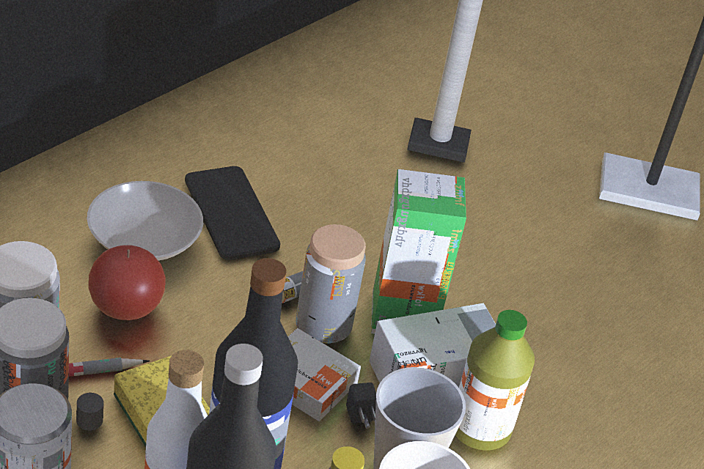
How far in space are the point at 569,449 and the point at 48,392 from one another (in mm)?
554

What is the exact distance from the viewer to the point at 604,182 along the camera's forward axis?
1909mm

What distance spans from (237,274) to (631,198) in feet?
1.729

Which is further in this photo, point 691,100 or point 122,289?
point 691,100

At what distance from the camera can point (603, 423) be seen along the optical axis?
1.620 m

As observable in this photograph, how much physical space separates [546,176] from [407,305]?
37.6cm

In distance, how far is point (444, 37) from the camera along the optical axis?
2.131 m

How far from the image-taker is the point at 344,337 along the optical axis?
5.417 feet

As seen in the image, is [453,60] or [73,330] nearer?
[73,330]

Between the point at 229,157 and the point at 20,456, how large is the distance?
1.966 feet

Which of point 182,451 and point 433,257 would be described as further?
point 433,257

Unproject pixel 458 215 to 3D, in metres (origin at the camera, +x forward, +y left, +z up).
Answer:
(1.554, -0.111, 0.019)

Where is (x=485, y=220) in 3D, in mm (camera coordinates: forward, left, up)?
(1845, -165, 18)

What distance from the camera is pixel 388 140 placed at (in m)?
1.937

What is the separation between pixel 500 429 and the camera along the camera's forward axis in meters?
1.550

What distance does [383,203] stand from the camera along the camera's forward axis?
1.843m

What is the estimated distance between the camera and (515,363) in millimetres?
1494

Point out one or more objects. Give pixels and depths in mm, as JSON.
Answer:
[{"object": "box", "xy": [320, 375], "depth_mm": 1576}, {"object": "jar", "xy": [331, 283], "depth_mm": 1583}]
